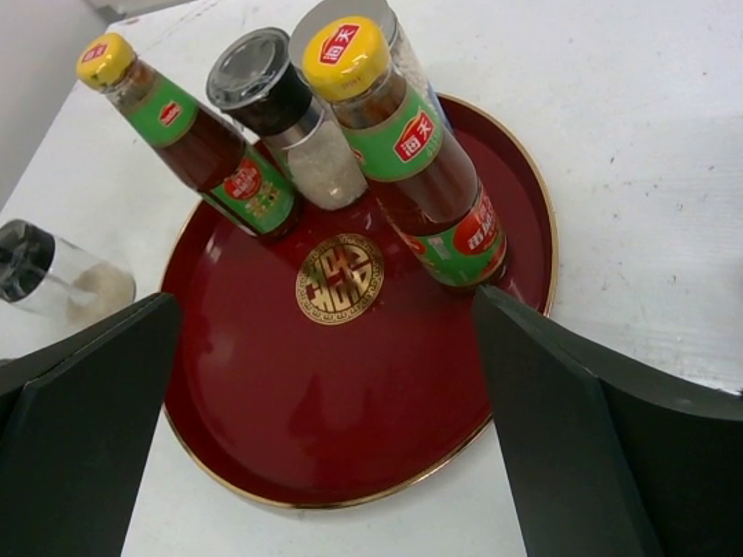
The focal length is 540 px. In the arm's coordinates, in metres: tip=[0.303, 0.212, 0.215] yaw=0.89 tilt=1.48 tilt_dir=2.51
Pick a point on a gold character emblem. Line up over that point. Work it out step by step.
Gold character emblem: at (339, 279)
Where the gripper would land: (498, 445)
Error right in the picture ~ -0.091 m
Error up in the picture ~ 0.122 m
Picture right, in the arm's axes = (cos(yaw), sin(yaw)) = (cos(0.89), sin(0.89)) = (0.629, 0.777)
Picture up, in the arm's axes = (-sin(yaw), cos(yaw)) = (-0.777, 0.629)
Move = error right * picture right + error up * picture up = -0.091 * (0.629, 0.777) + 0.122 * (-0.777, 0.629) = (-0.152, 0.006) m
Target = tip + move = (0.303, 0.212) + (-0.152, 0.006) = (0.151, 0.218) m
Distance to move = sqrt((-0.152)**2 + 0.006**2) = 0.152 m
Lined up to begin with (within 0.02 m)? 0.152 >= 0.02, so no
